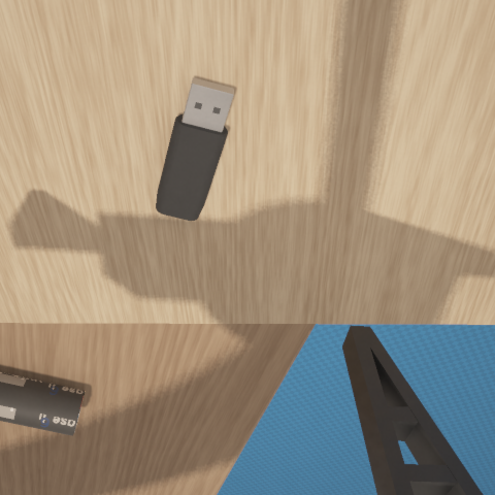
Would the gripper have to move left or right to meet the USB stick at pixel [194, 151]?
Right.
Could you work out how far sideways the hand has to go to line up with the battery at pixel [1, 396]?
73 millimetres to the left.
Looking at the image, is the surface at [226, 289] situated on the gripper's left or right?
Right.
